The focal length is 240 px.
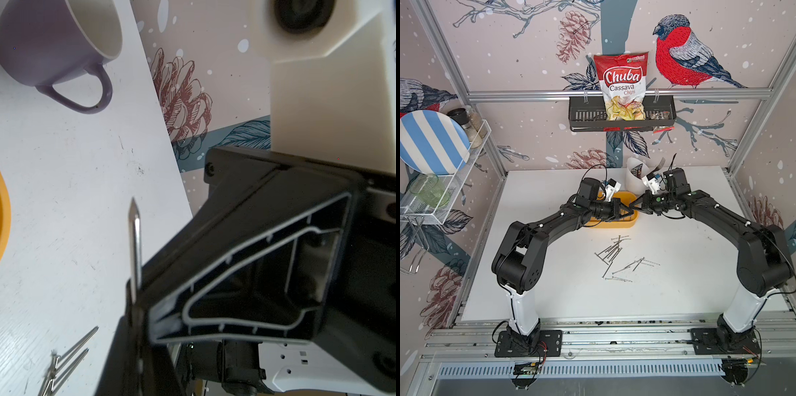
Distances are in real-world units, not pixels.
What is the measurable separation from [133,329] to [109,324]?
271 millimetres

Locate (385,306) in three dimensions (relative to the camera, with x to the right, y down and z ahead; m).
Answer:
(0.060, 0.034, 0.099)

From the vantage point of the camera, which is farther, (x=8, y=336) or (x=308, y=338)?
(x=8, y=336)

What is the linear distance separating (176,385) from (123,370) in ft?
0.048

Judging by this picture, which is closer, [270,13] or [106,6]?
[270,13]

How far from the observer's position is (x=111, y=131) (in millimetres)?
361

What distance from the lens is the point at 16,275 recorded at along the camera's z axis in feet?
0.625

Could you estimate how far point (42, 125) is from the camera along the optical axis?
234 mm

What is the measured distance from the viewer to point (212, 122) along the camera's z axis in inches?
24.99

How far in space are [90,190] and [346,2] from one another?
0.290 m

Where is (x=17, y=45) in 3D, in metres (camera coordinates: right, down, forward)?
(-0.154, -0.123, 0.177)

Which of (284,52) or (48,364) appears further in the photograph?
(48,364)

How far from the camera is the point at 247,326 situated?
9.6 centimetres

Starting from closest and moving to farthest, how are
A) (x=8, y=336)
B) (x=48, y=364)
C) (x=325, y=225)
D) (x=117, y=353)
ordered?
(x=117, y=353) → (x=325, y=225) → (x=8, y=336) → (x=48, y=364)

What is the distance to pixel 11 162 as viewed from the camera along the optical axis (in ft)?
0.639

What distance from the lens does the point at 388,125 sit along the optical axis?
3.63 inches

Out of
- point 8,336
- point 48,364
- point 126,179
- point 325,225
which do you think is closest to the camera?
point 325,225

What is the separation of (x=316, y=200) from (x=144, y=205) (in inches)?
14.55

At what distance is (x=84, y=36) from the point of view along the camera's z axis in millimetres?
169

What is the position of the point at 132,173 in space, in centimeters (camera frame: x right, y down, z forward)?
(-11.5, -4.0, 40.6)

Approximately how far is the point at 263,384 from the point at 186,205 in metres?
0.361

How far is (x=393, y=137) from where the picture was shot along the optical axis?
94 millimetres
